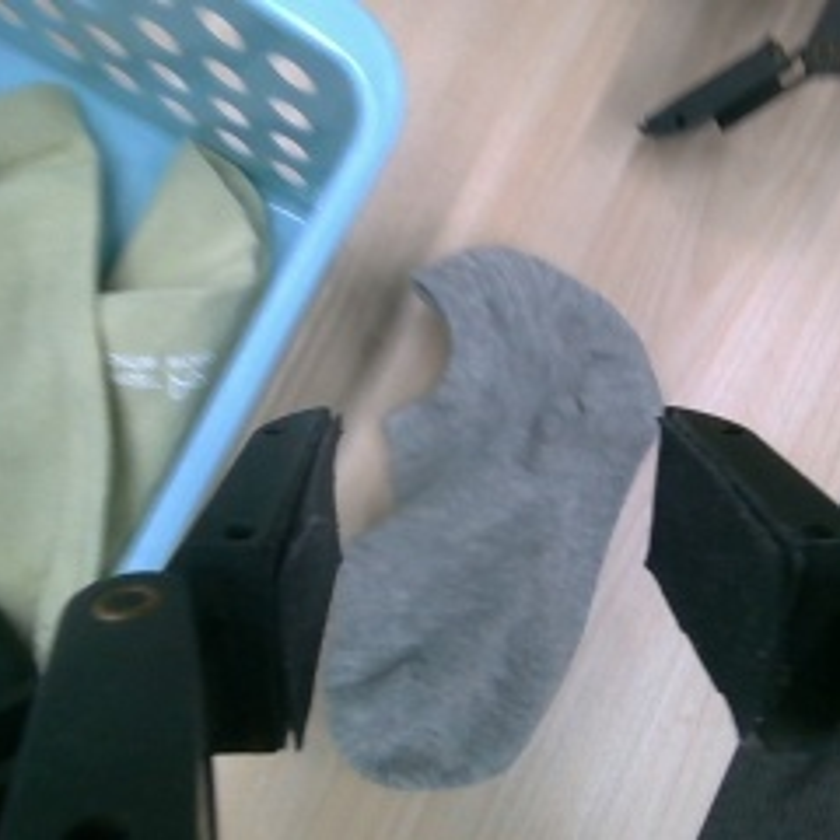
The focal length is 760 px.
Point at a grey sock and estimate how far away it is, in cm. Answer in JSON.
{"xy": [467, 582], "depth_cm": 20.7}
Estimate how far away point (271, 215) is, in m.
0.20
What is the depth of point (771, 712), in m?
0.07
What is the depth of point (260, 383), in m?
0.12
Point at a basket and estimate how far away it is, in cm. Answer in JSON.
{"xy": [260, 78], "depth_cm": 14.7}
